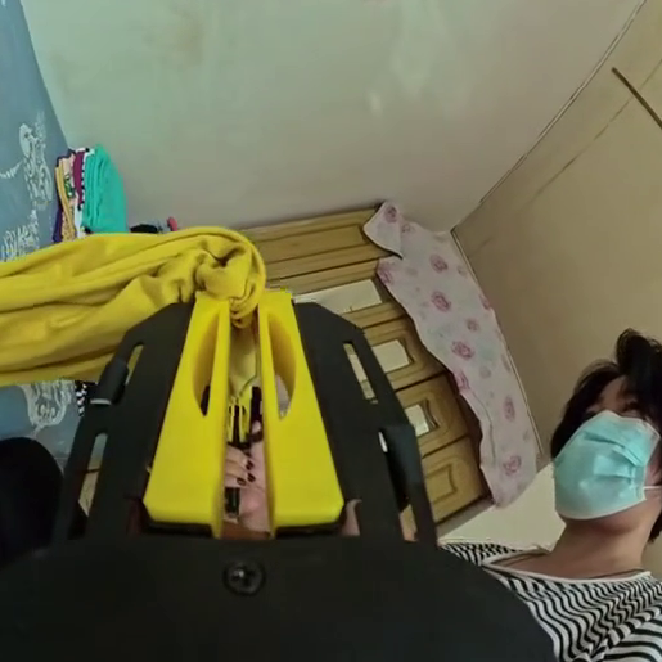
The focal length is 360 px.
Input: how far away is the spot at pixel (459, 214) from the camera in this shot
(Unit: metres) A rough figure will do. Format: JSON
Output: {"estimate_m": 4.35}
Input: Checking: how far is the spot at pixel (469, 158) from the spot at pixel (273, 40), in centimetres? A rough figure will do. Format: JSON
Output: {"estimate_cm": 248}
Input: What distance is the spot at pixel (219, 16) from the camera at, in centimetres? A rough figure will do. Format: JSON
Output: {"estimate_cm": 118}
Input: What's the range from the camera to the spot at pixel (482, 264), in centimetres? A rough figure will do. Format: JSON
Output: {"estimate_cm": 431}
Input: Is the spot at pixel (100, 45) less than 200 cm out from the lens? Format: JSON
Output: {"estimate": true}
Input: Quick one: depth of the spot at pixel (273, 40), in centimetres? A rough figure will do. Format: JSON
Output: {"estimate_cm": 143}
